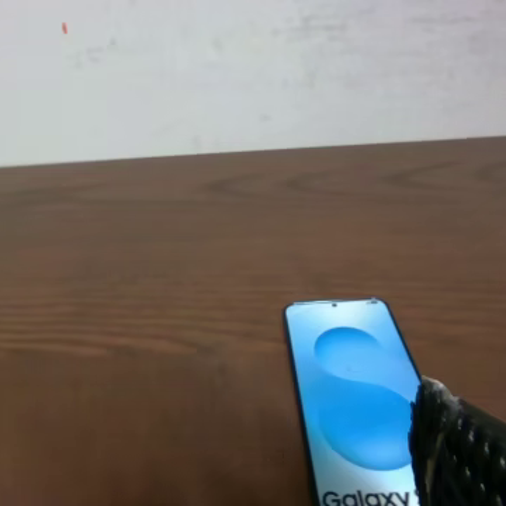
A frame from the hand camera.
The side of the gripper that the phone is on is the right.
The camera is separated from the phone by 27.4 cm.
